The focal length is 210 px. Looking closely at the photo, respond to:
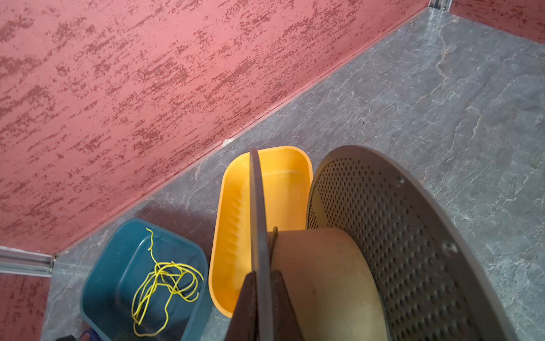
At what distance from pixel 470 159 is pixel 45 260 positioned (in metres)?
0.953

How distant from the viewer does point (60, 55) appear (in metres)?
0.288

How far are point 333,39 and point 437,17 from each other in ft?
0.809

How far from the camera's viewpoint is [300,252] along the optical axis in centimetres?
12.6

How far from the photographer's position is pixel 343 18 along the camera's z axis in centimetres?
46.1

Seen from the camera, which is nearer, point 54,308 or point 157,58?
point 157,58

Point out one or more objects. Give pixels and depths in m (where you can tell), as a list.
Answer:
- orange tray (277, 185): 0.419 m
- yellow-green wire (163, 279)
- teal tray (110, 270): 0.410 m

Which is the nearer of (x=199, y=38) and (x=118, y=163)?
(x=199, y=38)

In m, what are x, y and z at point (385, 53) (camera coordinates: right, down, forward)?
(0.261, -0.254, 0.496)

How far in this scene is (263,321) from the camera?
6.6 cm

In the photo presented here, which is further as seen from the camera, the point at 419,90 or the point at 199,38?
the point at 419,90

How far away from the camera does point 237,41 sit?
39.0 cm

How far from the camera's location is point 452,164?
0.350 meters

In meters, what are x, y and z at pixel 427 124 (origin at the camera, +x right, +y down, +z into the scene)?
(0.277, -0.078, 0.391)

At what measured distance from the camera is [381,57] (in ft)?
1.624

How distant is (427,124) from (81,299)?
67.7cm

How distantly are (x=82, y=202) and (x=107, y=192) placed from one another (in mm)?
56

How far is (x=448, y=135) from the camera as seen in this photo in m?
0.372
